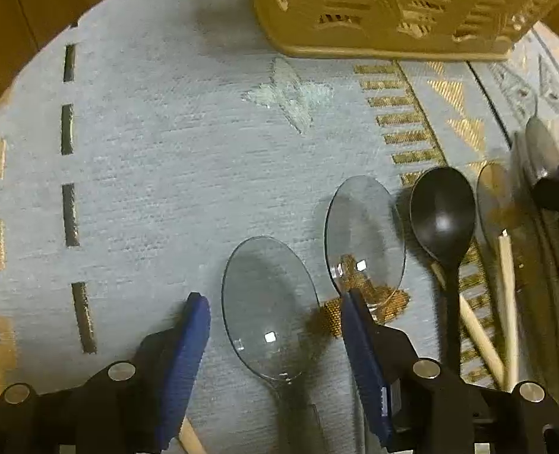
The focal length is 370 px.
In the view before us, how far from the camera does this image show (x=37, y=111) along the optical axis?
137mm

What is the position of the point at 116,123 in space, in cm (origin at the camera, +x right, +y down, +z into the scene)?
(-7.1, -4.4, 14.3)

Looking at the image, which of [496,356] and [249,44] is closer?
[496,356]

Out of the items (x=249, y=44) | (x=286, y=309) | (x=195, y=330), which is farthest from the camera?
(x=249, y=44)

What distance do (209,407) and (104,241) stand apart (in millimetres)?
73

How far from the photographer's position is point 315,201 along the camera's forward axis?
0.15 metres

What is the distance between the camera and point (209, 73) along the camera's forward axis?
0.16 meters

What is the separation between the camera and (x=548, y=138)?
0.17m

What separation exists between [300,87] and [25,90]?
138mm

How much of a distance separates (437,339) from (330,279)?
0.05 meters

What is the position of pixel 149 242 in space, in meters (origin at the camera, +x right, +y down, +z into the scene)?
(-0.049, 0.006, 0.131)

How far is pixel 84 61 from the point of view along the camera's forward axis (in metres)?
0.15

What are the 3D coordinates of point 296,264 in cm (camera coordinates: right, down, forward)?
(0.7, 1.4, 13.9)

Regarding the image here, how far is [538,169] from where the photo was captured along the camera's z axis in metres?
0.17

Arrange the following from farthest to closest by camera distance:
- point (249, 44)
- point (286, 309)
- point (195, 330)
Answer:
point (249, 44) → point (286, 309) → point (195, 330)

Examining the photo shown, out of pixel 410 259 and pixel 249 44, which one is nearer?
pixel 410 259

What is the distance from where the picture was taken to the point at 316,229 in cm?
14.4

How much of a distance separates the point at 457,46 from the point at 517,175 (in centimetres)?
8.5

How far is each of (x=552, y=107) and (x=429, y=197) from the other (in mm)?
172

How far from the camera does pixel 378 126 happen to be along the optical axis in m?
0.17

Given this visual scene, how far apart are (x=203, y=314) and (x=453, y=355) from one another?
10.4 centimetres

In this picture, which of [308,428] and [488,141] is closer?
[308,428]

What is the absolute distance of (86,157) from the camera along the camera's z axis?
0.446ft
